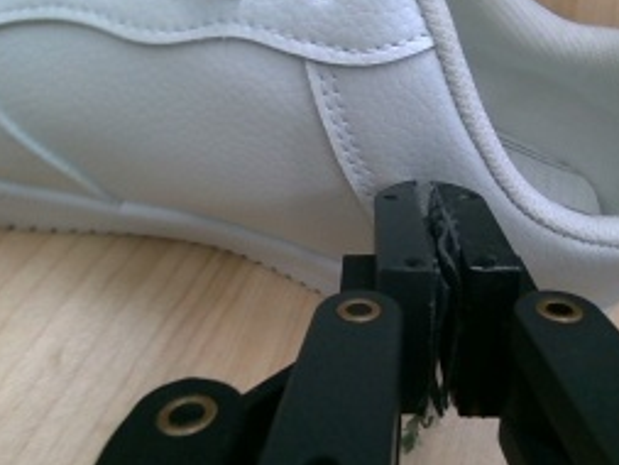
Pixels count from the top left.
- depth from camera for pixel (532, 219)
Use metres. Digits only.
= 0.112
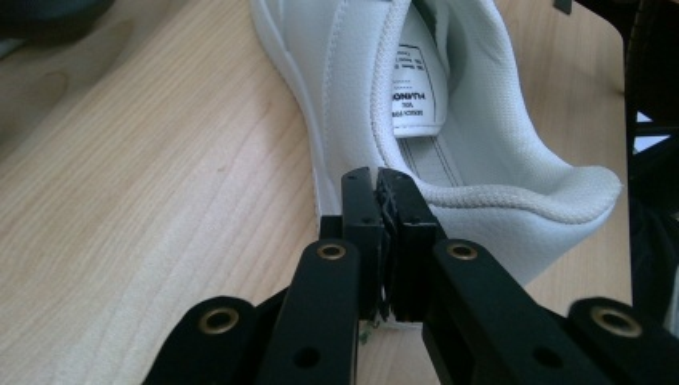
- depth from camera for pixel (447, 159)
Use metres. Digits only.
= 0.185
